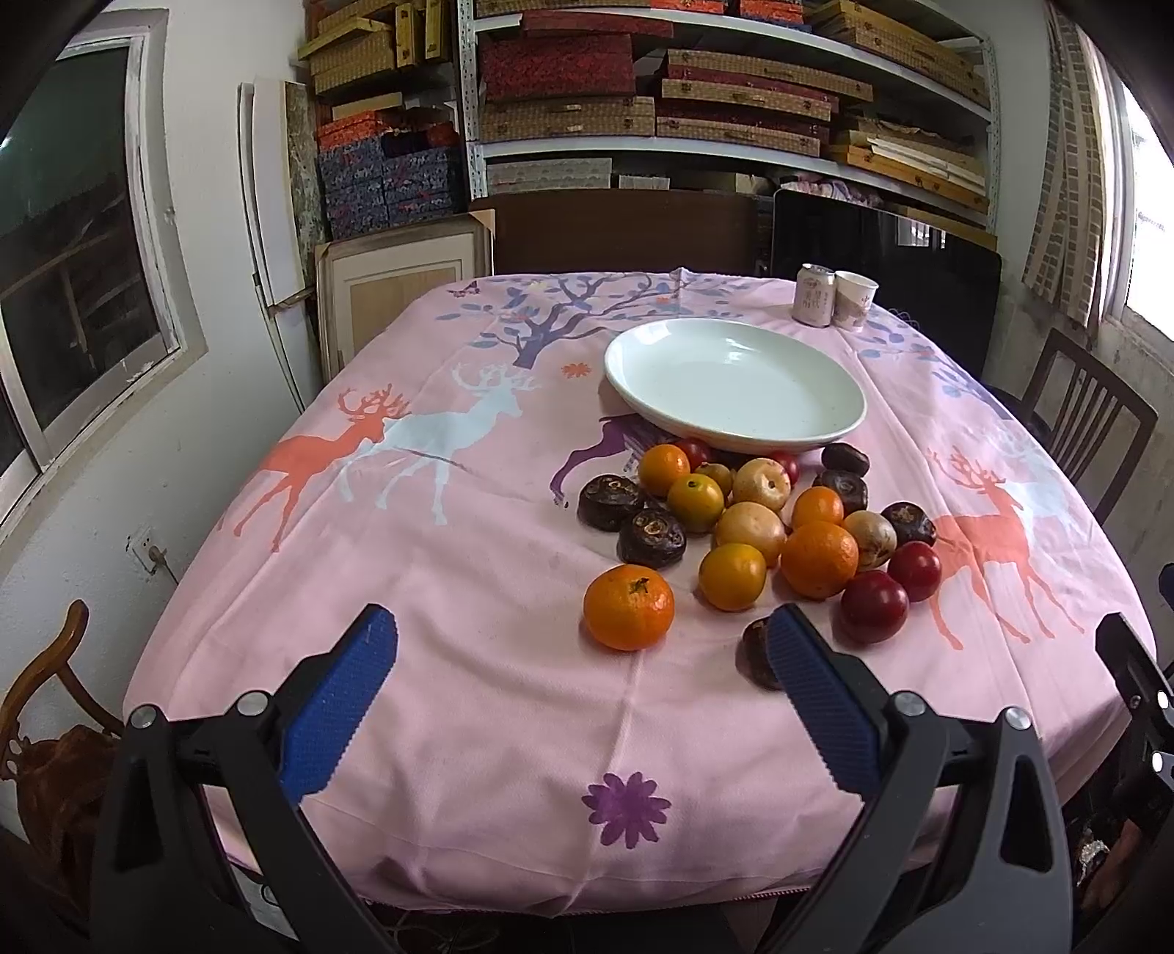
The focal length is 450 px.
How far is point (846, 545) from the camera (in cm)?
21.9
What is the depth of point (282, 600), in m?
0.234
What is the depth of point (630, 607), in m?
0.208
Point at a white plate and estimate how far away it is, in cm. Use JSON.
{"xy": [748, 389], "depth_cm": 42.6}
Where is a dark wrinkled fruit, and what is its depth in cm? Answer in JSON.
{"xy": [609, 498], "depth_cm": 28.7}
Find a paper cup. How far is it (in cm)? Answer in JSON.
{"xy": [853, 289], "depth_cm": 54.4}
